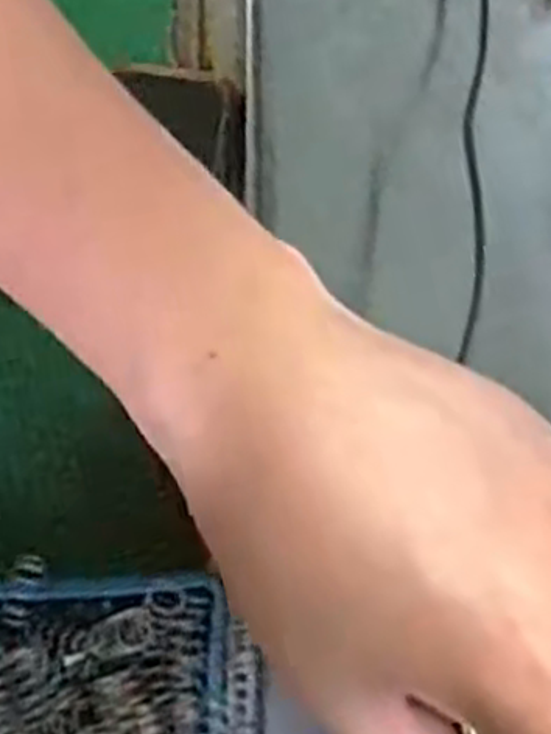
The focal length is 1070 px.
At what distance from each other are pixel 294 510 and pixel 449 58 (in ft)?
0.583

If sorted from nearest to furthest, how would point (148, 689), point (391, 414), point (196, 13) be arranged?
point (391, 414) → point (148, 689) → point (196, 13)

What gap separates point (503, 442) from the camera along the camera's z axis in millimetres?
241

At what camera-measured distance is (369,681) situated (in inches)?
9.22

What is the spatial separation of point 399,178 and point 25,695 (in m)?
0.178

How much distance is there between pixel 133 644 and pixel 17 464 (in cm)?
6.6

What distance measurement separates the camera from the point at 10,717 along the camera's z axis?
0.305 m

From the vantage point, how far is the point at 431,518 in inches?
8.70

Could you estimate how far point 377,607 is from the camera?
223 mm

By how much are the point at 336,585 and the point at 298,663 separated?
0.086 feet

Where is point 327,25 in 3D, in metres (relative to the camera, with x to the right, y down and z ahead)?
(0.017, -0.111, 0.335)

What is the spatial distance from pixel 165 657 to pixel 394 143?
0.533 ft

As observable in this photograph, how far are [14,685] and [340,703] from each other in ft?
0.343

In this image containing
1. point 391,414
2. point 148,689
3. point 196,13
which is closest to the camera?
point 391,414

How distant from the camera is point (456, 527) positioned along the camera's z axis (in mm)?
222

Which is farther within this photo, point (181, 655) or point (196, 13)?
point (196, 13)

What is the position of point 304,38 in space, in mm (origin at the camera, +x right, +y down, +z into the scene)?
(9, -106, 335)

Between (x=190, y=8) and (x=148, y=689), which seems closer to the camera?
(x=148, y=689)

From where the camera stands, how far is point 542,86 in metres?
0.339

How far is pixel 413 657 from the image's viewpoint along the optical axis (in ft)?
0.739

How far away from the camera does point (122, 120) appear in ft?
0.811

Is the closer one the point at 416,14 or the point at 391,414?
the point at 391,414

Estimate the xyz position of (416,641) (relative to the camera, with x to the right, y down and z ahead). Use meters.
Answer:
(0.028, 0.053, 0.223)
